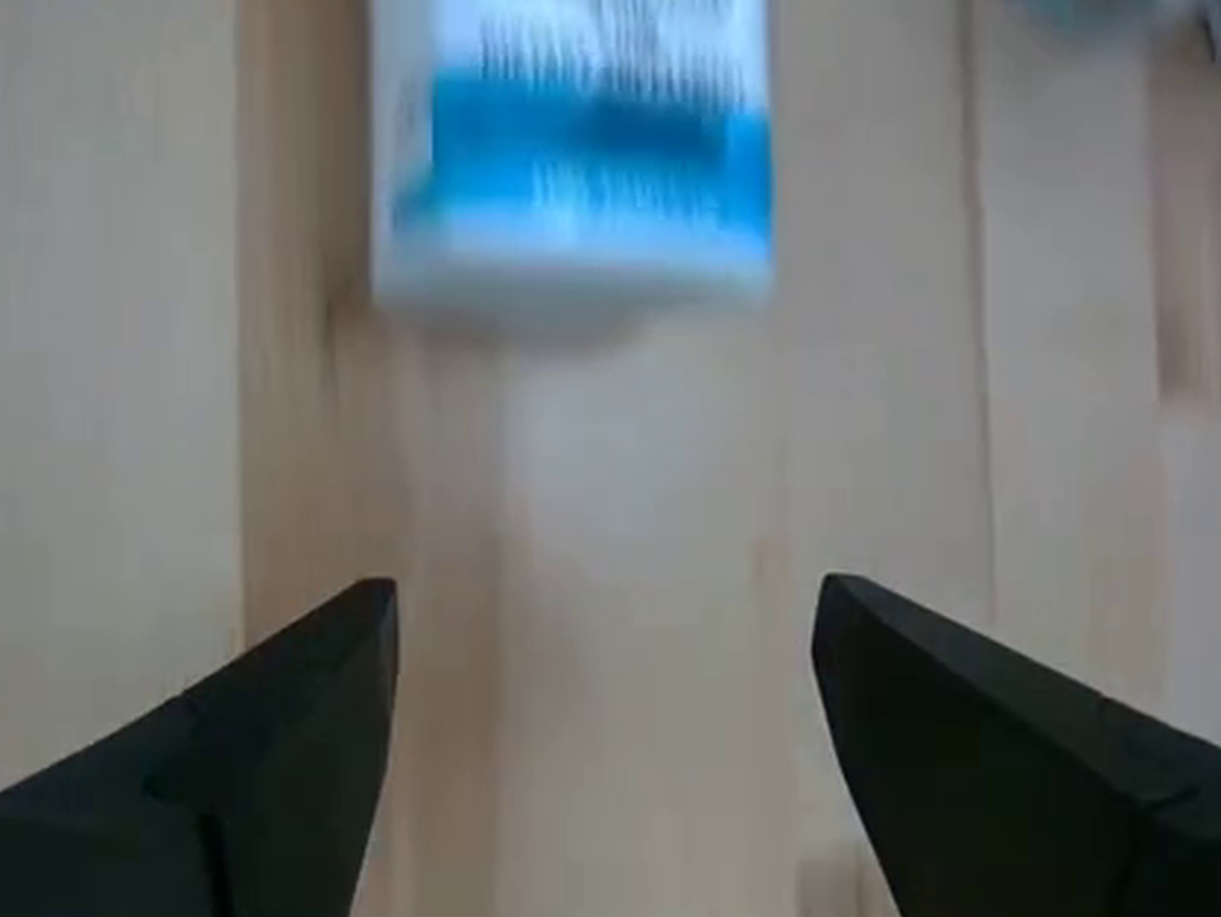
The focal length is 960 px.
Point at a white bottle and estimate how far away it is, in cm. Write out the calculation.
Location: (568, 39)
Edges: (376, 129), (770, 125)
Size in the image = √((770 - 376)² + (129 - 125)²) = 394 px
Real size ≈ 4.9 cm
Distance from the camera = focal length × real size / size in the image = 960 × 4.9 / 394 = 11.9 cm
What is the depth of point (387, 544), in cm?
14.1
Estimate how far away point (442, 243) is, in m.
0.107
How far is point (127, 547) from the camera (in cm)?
12.9
